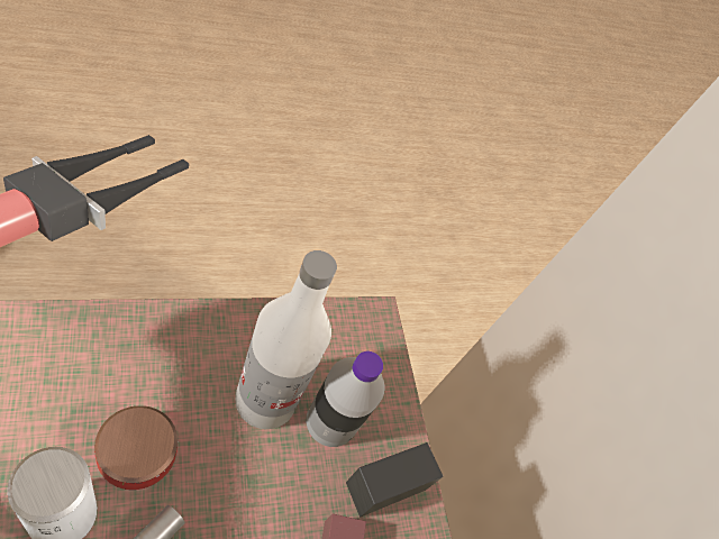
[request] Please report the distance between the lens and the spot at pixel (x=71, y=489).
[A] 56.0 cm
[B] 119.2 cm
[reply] [A]
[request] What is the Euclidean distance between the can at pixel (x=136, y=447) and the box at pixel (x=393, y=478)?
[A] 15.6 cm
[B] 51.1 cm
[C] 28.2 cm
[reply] [C]
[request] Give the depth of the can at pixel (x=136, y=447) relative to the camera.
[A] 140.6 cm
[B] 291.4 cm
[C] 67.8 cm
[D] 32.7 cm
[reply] [C]
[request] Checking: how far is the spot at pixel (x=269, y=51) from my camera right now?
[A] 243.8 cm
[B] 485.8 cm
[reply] [A]
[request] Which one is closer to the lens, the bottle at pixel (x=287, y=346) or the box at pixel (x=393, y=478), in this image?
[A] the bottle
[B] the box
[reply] [A]
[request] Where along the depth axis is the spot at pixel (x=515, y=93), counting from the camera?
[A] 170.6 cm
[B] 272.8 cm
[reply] [B]
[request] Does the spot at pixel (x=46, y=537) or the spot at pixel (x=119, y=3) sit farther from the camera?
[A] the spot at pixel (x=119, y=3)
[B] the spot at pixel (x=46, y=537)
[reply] [A]
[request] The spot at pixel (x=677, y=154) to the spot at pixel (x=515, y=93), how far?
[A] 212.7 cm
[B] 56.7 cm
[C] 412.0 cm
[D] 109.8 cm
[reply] [A]
